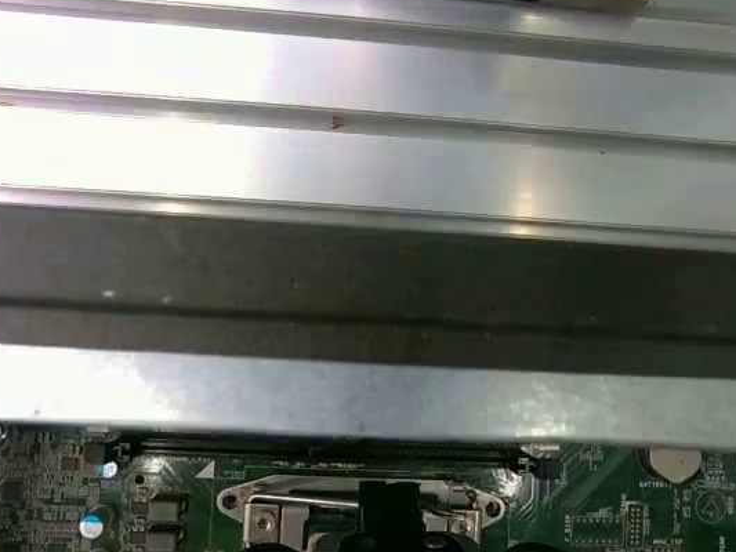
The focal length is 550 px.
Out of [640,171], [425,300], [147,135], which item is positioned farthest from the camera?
[640,171]

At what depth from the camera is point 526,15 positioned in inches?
9.40

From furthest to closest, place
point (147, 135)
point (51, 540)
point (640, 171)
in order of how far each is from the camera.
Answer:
point (640, 171)
point (147, 135)
point (51, 540)

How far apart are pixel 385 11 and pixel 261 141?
76mm

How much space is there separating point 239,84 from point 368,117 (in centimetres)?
5.4

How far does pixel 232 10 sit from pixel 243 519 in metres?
0.20

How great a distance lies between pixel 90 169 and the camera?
216 millimetres

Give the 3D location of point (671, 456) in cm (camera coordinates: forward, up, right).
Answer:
(19.9, -6.6, 11.1)

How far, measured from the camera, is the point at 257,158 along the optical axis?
22.4 centimetres

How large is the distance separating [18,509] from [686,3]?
0.34 metres

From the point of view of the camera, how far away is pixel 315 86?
0.23 m

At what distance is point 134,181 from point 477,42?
0.15 m

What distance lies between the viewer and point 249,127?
224 millimetres

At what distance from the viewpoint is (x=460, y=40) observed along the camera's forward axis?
0.24m

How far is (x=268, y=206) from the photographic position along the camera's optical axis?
0.736 feet

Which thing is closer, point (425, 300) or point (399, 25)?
point (425, 300)

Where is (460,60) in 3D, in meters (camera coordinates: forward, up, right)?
(0.235, 0.091, 0.039)

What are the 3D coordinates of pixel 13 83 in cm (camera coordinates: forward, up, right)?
(21.5, 7.7, -14.1)

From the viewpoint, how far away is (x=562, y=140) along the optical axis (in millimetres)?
237

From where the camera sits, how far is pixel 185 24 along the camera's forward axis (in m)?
0.22

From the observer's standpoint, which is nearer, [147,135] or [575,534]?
[575,534]

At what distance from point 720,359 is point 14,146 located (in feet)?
0.80

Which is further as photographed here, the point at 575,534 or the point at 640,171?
the point at 640,171
